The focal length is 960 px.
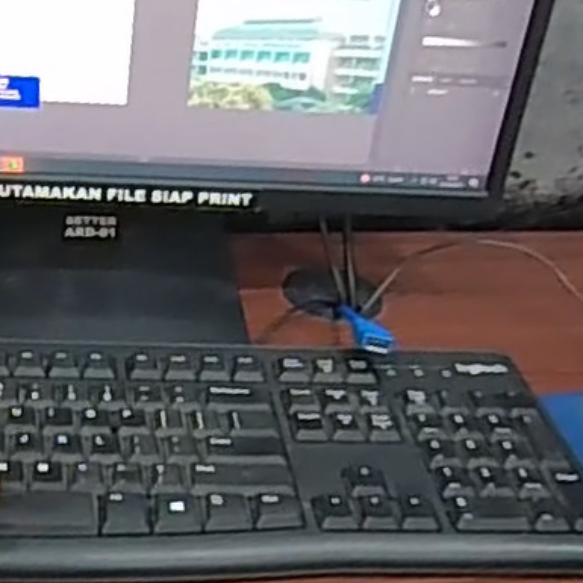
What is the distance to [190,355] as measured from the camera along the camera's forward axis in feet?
1.803

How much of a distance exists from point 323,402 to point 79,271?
0.607 ft

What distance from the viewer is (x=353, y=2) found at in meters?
0.540

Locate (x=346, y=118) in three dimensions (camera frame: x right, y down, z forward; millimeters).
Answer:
(31, -103, 577)

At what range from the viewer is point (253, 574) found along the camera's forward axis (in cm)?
45.4

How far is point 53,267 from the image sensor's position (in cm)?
61.1

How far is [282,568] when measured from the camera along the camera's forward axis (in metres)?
0.453

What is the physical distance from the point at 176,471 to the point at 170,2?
24.9cm

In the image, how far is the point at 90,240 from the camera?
625 millimetres

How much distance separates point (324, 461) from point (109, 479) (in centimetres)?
10.8

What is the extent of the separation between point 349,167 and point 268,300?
0.111 metres

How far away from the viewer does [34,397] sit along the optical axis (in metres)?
0.496

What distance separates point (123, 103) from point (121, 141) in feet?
0.076

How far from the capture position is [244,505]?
0.464 m

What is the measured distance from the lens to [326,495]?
18.91 inches

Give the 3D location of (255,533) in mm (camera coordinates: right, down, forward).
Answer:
(-19, 109, 456)

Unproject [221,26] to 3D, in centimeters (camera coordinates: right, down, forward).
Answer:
(-3.9, -14.9, 53.0)
